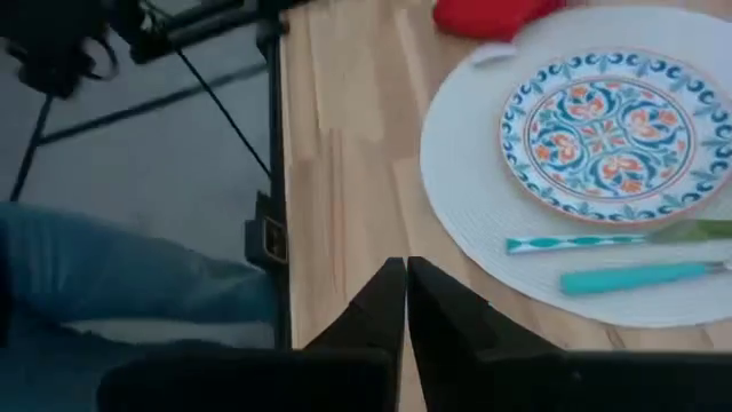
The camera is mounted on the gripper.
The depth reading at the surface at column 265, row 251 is three hundred eighty-three millimetres.
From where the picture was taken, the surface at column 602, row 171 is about three hundred sixty-one millimetres away.
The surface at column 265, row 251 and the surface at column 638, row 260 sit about three hundred fifty-one millimetres from each other.
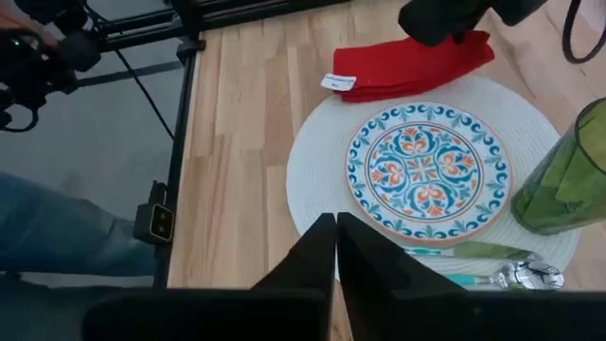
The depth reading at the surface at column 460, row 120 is four hundred twenty-seven millimetres.
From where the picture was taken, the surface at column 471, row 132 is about four hundred eighteen millimetres away.
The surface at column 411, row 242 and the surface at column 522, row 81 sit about three hundred ten millimetres from each other.
